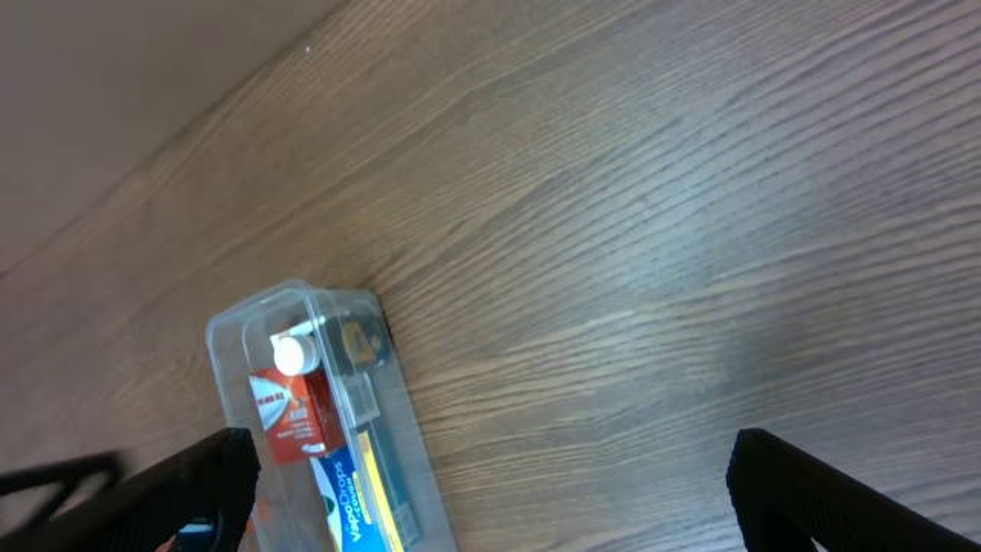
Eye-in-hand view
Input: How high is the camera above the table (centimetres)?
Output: The lens's height over the table is 39.5 centimetres.
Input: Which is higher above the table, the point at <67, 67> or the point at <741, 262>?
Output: Of the point at <67, 67> and the point at <741, 262>, the point at <67, 67> is higher.
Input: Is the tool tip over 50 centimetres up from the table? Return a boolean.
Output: False.
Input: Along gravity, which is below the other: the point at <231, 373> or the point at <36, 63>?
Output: The one that's lower is the point at <231, 373>.
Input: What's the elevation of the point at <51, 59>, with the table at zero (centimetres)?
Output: Relative to the table, the height of the point at <51, 59> is 15.0 centimetres.
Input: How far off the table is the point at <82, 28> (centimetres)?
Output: Relative to the table, the height of the point at <82, 28> is 14.9 centimetres.
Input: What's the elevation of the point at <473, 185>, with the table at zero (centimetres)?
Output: Relative to the table, the height of the point at <473, 185> is 0.0 centimetres.
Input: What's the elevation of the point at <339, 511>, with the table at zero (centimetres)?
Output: Relative to the table, the height of the point at <339, 511> is 3.8 centimetres.
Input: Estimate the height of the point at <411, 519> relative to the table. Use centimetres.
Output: Relative to the table, the height of the point at <411, 519> is 1.9 centimetres.
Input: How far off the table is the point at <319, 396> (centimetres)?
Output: Measured up from the table, the point at <319, 396> is at 6.7 centimetres.
